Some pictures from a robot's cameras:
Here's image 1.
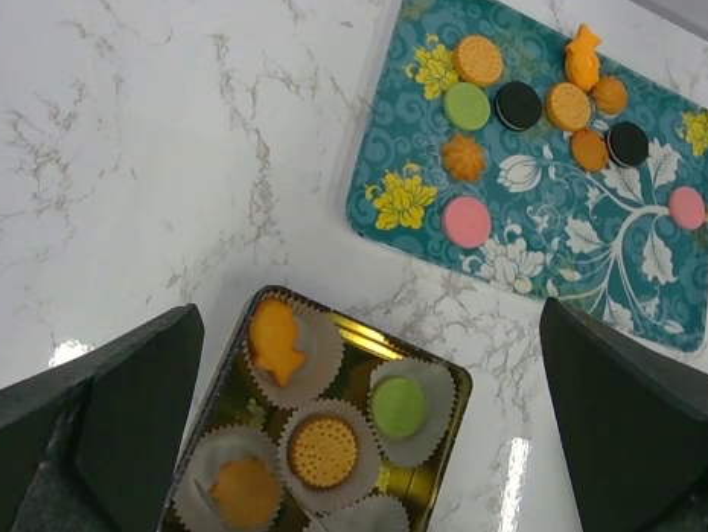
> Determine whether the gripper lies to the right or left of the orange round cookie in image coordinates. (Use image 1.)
left
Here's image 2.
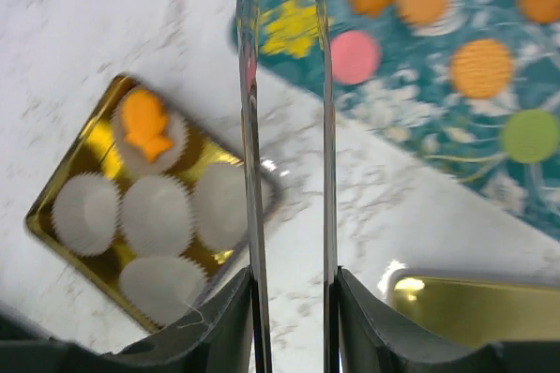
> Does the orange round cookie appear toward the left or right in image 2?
right
